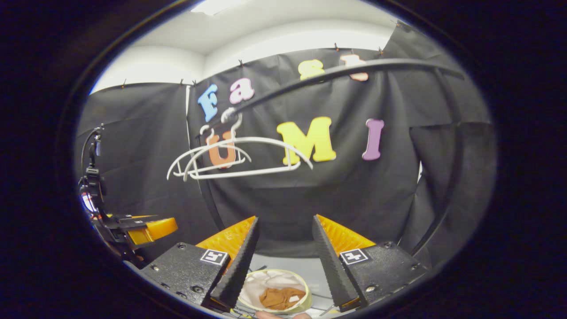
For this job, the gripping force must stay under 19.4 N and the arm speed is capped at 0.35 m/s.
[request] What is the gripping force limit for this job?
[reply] The gripping force must stay under 19.4 N.
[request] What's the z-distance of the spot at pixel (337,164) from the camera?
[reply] 87.8 cm.
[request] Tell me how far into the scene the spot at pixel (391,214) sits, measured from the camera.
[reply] 85.2 cm.
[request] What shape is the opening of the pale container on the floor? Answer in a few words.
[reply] Round, like a circle
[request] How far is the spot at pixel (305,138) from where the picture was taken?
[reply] 88.6 cm.
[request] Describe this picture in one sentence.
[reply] A fisheye view shows two black and orange gripper fingers in front of white hangers on a dark rail, with colourful letters on a black curtain behind and a round basket holding something brown below.
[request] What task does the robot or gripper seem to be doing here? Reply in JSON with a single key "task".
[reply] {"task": "handling clothes hangers and a brown item in a round basket, possibly to hang up clothing"}
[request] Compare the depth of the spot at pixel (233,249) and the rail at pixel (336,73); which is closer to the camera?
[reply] The spot at pixel (233,249).
